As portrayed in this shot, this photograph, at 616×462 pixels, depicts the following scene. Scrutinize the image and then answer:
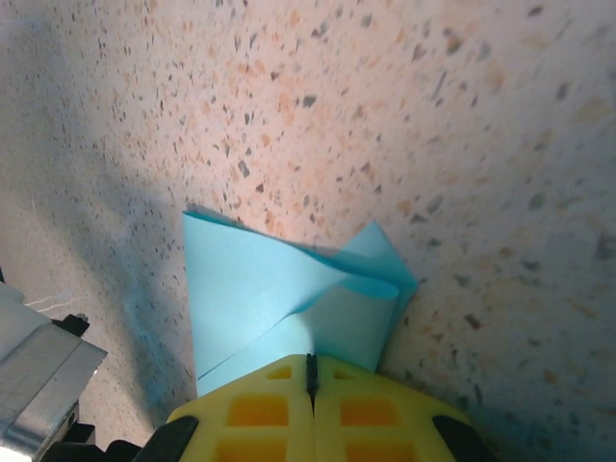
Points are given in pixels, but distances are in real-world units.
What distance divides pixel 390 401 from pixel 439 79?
0.056m

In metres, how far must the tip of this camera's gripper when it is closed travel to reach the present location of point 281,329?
0.014

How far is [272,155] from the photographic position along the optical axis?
0.089m

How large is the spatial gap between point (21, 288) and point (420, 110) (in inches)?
21.43

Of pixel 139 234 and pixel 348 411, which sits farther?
pixel 139 234

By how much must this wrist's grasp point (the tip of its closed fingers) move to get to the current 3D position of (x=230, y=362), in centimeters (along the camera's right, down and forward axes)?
(-2.7, 0.7, 3.0)

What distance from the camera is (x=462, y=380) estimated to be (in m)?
0.068

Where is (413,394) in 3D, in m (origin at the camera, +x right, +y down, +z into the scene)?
(0.019, 0.030, 0.070)

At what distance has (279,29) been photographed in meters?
0.079

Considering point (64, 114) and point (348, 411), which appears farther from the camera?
point (64, 114)

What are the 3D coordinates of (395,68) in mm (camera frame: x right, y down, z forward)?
(14, -28, 63)

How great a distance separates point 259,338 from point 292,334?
0.051 ft

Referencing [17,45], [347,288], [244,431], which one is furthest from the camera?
[17,45]

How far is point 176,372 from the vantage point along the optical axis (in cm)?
16.3

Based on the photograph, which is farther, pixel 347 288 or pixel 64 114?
pixel 64 114

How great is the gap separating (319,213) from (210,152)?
4.3 cm

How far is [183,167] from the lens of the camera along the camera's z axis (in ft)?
0.393

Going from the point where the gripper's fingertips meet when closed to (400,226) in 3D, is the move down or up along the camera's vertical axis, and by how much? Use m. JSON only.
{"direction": "up", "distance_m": 0.036}

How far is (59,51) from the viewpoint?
0.175 m

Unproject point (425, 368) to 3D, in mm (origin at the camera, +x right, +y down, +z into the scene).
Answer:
(23, 26, 73)

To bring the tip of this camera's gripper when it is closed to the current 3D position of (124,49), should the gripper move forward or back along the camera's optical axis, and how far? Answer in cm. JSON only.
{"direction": "forward", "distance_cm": 3.6}

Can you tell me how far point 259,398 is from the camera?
71 mm

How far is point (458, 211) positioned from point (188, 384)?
0.140m

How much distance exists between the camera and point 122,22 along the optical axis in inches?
4.96

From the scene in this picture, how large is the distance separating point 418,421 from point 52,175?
0.846ft

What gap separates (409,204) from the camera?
0.221 feet

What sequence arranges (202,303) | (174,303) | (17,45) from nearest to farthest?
(202,303)
(174,303)
(17,45)
